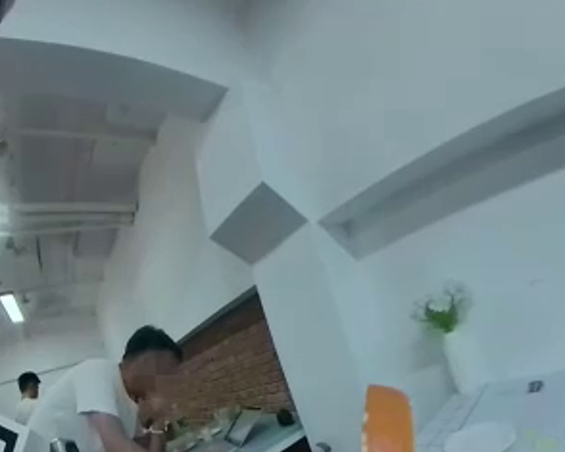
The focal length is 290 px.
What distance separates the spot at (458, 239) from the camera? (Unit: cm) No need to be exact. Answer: ~76 cm.
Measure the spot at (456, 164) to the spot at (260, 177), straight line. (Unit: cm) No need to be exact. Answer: ~60 cm.
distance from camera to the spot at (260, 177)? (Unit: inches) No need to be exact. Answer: ~39 in.
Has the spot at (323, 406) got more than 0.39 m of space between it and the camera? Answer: Yep.
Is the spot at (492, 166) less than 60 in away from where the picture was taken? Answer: Yep.
